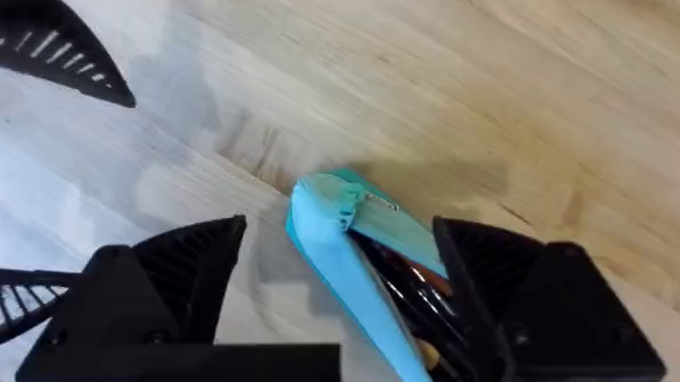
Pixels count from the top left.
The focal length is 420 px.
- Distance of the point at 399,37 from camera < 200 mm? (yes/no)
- No.
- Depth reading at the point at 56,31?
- Approx. 198 mm.
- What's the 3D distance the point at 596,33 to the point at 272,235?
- Approx. 331 mm.
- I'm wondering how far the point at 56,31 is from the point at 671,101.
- Approx. 450 mm.
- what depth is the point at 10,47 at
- Approx. 189 mm.
